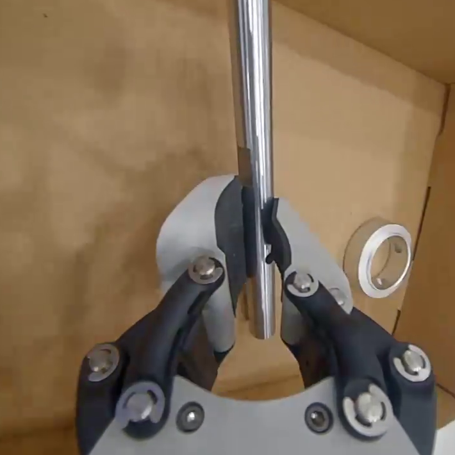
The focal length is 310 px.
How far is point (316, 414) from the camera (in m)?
0.06
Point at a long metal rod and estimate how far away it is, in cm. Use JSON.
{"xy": [252, 3], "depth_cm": 9.7}
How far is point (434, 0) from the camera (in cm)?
13.2
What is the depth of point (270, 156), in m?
0.12
